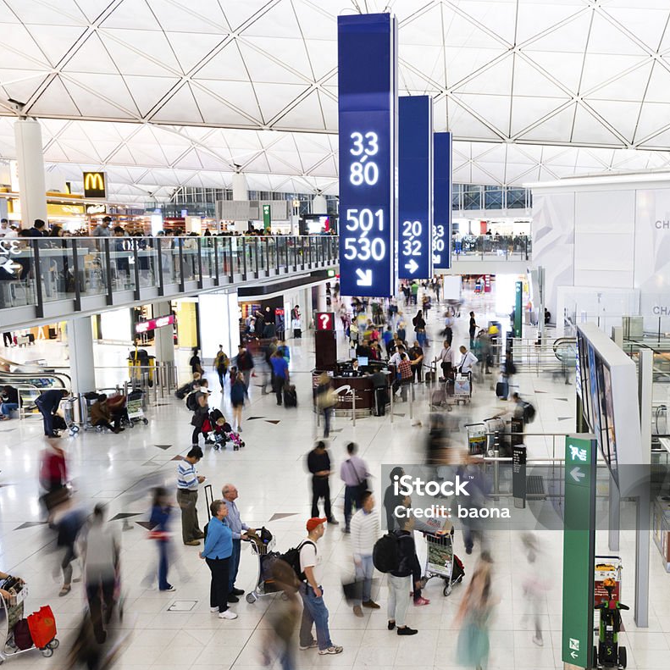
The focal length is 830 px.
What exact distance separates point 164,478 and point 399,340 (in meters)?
13.7

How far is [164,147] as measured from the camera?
5695 centimetres

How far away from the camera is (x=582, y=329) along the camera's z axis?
1394cm

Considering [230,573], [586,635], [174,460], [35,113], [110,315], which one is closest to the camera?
[586,635]

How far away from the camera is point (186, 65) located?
3643 centimetres

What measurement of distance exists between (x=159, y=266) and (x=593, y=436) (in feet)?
52.5

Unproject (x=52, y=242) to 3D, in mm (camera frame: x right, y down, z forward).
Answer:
(-5558, -1819, 16065)

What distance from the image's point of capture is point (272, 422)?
2319cm

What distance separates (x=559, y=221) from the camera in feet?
113

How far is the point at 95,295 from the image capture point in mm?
18384

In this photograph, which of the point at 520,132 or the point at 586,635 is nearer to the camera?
the point at 586,635

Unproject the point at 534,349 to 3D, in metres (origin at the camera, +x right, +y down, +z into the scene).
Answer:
(7.74, 0.57, 32.43)

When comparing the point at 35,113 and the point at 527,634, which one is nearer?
the point at 527,634

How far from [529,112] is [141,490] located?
29.2 m

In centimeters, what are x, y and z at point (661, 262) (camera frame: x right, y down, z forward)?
(1172, -261, 3038)

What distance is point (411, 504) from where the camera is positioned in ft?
37.4

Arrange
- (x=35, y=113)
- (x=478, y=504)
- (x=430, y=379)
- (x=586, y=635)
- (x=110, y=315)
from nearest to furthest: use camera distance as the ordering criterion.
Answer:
(x=586, y=635) → (x=478, y=504) → (x=430, y=379) → (x=35, y=113) → (x=110, y=315)

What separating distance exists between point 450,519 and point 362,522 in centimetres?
176

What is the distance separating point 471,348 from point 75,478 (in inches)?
704

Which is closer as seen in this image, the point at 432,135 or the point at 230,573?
the point at 230,573

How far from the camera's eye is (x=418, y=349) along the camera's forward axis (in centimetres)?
2819

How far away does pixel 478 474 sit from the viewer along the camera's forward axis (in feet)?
42.2

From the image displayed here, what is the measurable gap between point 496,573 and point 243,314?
36.3m
